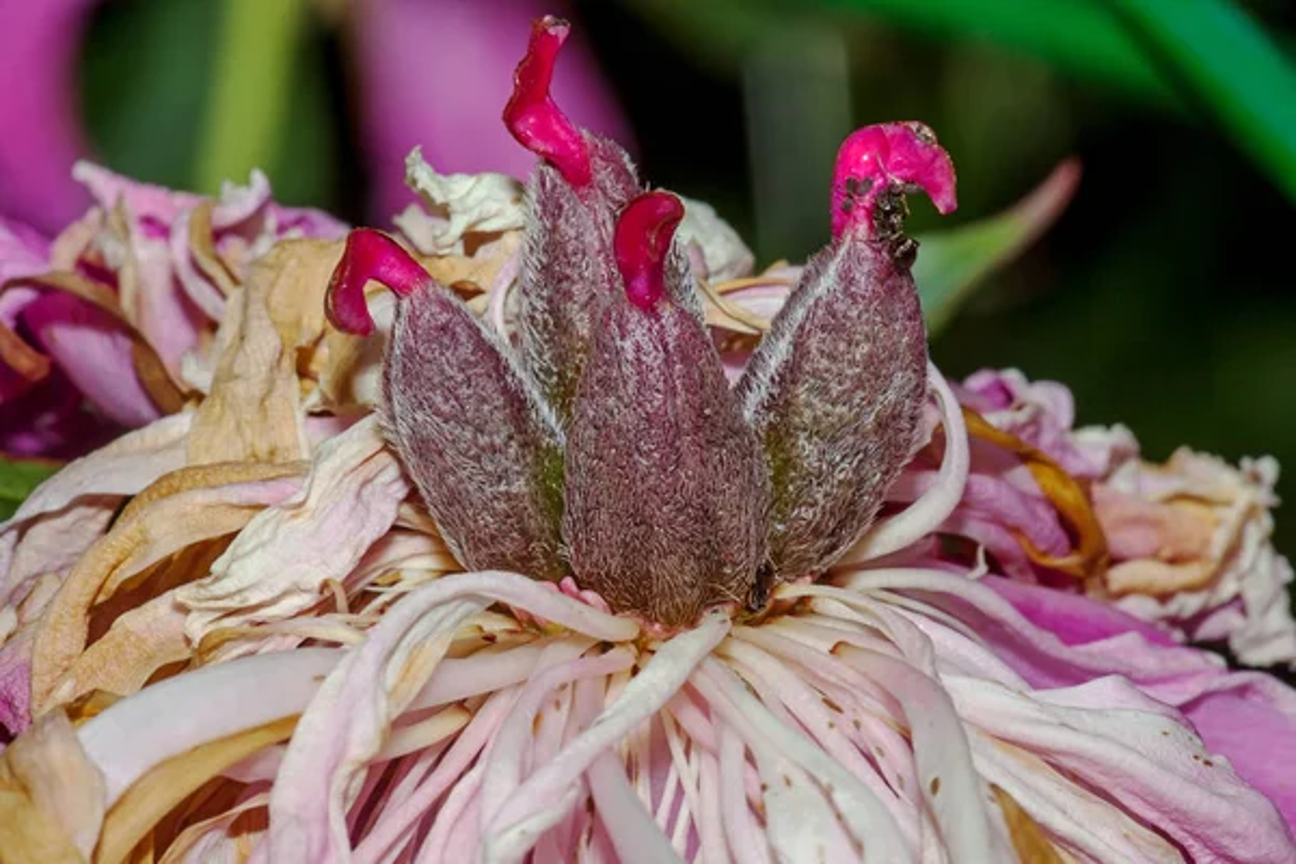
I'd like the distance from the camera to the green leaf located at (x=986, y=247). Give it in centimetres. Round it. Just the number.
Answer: 23
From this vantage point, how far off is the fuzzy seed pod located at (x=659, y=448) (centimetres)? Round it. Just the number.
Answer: 17
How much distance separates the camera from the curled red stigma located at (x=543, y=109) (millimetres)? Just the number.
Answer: 179
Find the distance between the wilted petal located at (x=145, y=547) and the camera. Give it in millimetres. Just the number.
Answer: 182
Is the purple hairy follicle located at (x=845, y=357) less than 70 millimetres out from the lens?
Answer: no
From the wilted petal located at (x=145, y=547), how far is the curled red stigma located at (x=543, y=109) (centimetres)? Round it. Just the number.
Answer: 4
